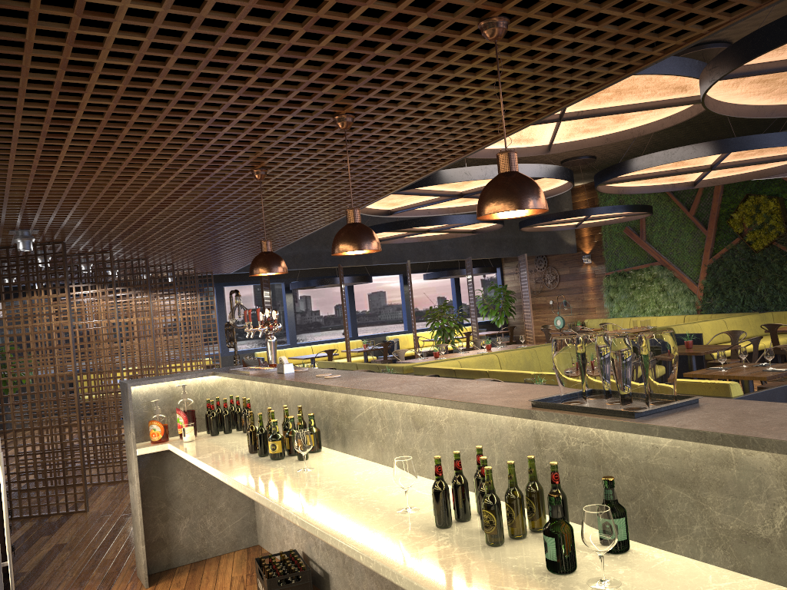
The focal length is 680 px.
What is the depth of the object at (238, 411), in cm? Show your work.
Edges: (237, 395), (239, 430)
True size ≈ 26.0 cm
Apparent size = √((239 - 237)² + (430 - 395)²) = 35 px
Depth = focal length × true size / apparent size = 680 × 26.0 / 35 = 505.1 cm
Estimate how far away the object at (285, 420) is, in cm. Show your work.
Edges: (285, 404), (284, 436)
True size ≈ 20.0 cm
Apparent size = √((285 - 284)² + (436 - 404)²) = 32 px
Depth = focal length × true size / apparent size = 680 × 20.0 / 32 = 425.0 cm
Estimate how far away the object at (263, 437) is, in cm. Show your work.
Edges: (260, 412), (263, 457)
True size ≈ 26.2 cm
Apparent size = √((263 - 260)² + (457 - 412)²) = 45 px
Depth = focal length × true size / apparent size = 680 × 26.2 / 45 = 395.9 cm
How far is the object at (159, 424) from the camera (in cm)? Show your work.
Edges: (155, 400), (159, 443)
True size ≈ 31.1 cm
Apparent size = √((159 - 155)² + (443 - 400)²) = 43 px
Depth = focal length × true size / apparent size = 680 × 31.1 / 43 = 491.8 cm
